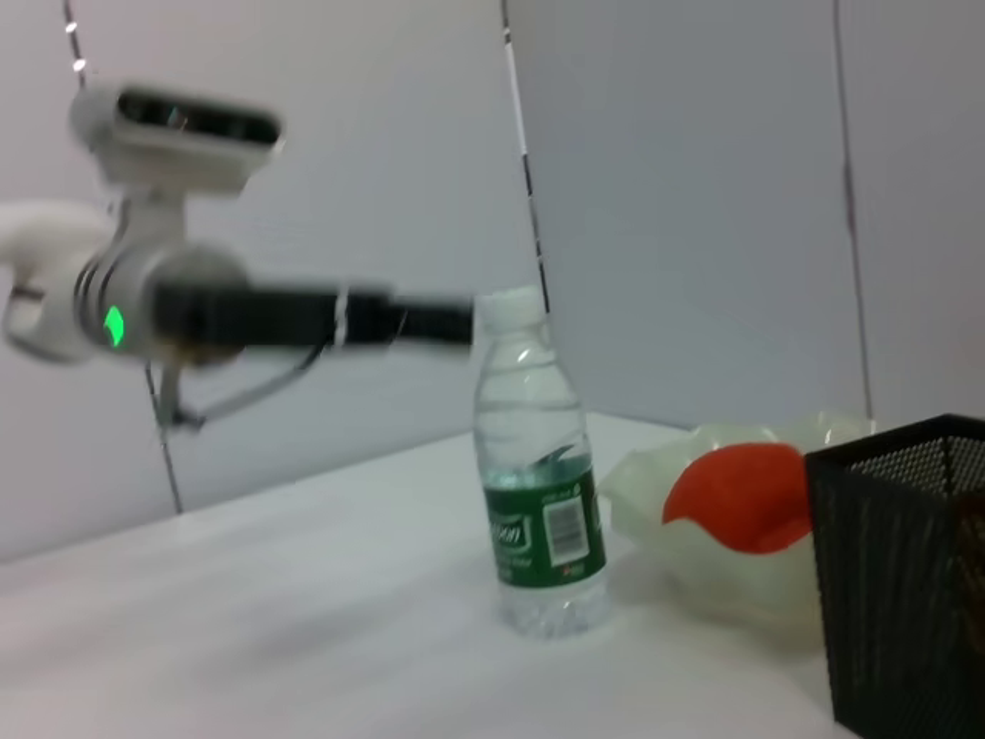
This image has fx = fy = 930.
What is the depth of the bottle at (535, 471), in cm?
47.8
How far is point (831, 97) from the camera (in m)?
0.631
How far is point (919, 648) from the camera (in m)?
0.316
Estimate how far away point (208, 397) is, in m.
0.873
